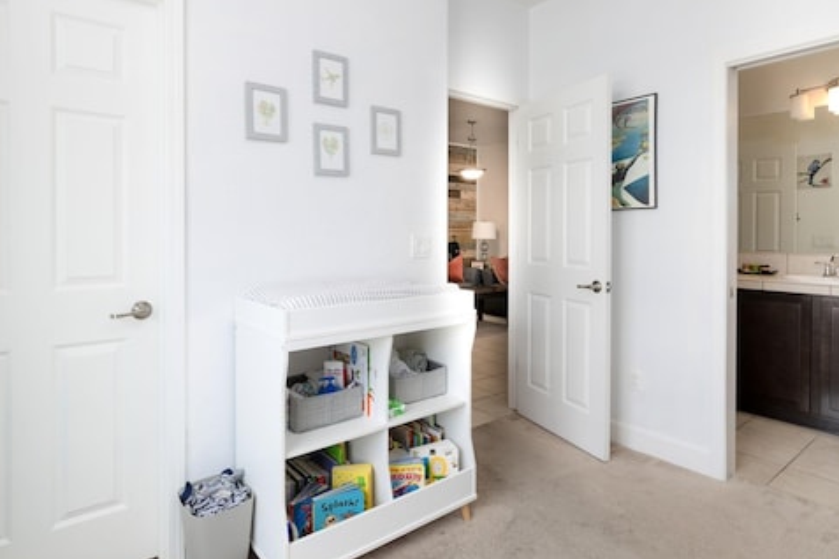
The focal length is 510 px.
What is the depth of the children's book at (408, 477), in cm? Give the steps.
Endpoints: (408, 456), (408, 493)
Actual size ≈ 14.3 cm
Size in pixels = 493 − 456 = 37 px
Distance from the camera = focal length × actual size ÷ size in pixels = 510 × 14.3 ÷ 37 = 197.1 cm
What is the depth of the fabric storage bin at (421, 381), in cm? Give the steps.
Endpoints: (389, 392), (446, 375)
Actual size ≈ 24.1 cm
Size in pixels = √((446 − 389)² + (392 − 375)²) = 59 px
Distance from the camera = focal length × actual size ÷ size in pixels = 510 × 24.1 ÷ 59 = 208.3 cm
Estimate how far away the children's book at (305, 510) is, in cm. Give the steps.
Endpoints: (316, 482), (294, 538)
Actual size ≈ 20.2 cm
Size in pixels = √((316 − 294)² + (538 − 482)²) = 60 px
Distance from the camera = focal length × actual size ÷ size in pixels = 510 × 20.2 ÷ 60 = 171.7 cm
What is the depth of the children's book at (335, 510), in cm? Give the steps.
Endpoints: (311, 517), (364, 494)
Actual size ≈ 20.0 cm
Size in pixels = √((364 − 311)² + (517 − 494)²) = 58 px
Distance from the camera = focal length × actual size ÷ size in pixels = 510 × 20.0 ÷ 58 = 175.9 cm
